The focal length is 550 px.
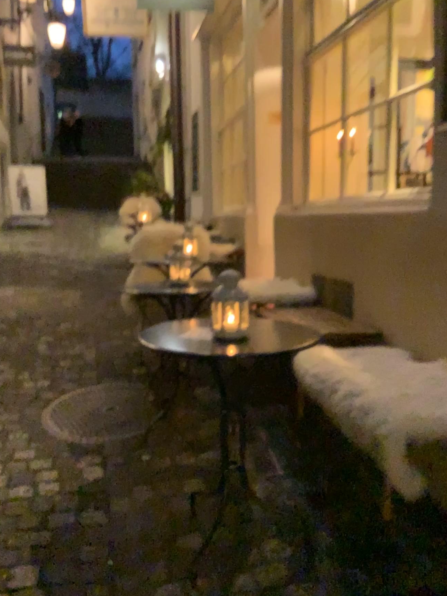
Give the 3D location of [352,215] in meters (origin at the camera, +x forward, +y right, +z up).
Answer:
(2.67, 0.62, 0.40)

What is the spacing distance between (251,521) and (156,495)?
0.41m

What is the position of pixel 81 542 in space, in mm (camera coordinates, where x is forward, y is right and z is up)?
(1888, -482, -831)

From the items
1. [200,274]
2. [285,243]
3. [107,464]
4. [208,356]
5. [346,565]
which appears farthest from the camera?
[285,243]

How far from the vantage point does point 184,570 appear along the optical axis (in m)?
1.77

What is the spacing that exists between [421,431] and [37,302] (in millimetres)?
3730

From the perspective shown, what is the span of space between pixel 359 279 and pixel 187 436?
1.10 metres

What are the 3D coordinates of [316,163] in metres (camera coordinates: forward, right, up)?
(3.57, 0.60, 0.87)

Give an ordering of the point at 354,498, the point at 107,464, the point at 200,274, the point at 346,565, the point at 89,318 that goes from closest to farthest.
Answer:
the point at 346,565 < the point at 354,498 < the point at 107,464 < the point at 200,274 < the point at 89,318

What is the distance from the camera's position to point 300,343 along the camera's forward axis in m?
1.58

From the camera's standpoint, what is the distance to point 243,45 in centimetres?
493

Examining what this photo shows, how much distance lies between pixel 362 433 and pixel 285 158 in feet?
7.88

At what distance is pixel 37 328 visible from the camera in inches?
158

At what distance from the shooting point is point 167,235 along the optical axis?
3554mm

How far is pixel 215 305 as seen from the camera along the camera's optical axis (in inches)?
64.5

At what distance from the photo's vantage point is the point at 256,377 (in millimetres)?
3148

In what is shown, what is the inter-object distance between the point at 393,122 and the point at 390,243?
0.64 metres

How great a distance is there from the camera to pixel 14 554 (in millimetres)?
1802

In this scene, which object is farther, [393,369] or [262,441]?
[262,441]

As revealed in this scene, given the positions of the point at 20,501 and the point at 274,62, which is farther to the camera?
the point at 274,62

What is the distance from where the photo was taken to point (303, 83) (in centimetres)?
357

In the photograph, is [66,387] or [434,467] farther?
[66,387]

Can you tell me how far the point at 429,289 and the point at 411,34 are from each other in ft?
3.90
